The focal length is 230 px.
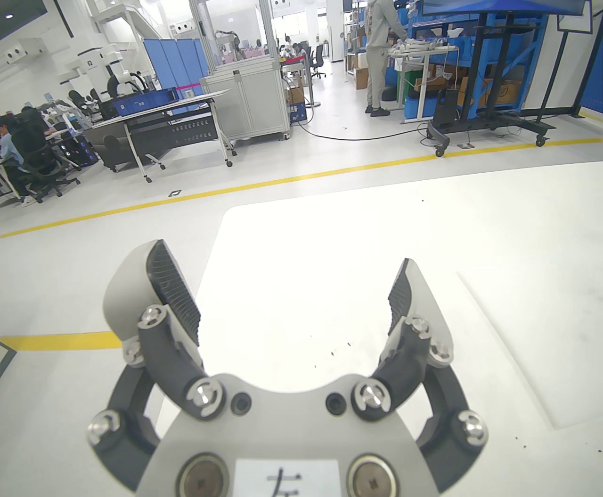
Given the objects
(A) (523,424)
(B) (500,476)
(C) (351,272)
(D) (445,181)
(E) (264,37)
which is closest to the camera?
(B) (500,476)

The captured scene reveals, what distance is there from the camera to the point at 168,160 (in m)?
3.030

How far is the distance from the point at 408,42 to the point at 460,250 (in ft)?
10.713

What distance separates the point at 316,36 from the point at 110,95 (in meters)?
4.959

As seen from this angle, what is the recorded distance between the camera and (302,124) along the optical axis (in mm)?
3123

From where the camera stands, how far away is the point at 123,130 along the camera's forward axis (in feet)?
8.937

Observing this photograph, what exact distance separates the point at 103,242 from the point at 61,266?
362 mm

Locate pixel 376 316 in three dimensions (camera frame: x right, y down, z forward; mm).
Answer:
(108, 89, 292)

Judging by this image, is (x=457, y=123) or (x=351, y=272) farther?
(x=457, y=123)

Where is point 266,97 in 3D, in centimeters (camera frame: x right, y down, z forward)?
(-31.3, -175.4, 256.8)

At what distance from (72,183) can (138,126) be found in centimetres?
183.3

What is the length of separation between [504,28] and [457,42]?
30.22 inches

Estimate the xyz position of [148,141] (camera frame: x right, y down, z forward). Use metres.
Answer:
(-1.676, -1.232, 2.523)

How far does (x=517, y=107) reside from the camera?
2.033 metres

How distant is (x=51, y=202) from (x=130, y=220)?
76.48 inches

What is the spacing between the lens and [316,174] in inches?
82.25

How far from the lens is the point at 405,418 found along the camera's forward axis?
18.9 cm

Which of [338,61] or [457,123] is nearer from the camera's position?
[457,123]

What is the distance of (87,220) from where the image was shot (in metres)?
2.222

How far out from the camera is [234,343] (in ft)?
0.982

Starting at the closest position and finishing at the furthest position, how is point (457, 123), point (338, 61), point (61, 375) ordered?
point (61, 375) < point (457, 123) < point (338, 61)

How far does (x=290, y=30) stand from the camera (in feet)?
16.591

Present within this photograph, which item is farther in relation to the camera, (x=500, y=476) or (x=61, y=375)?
(x=61, y=375)
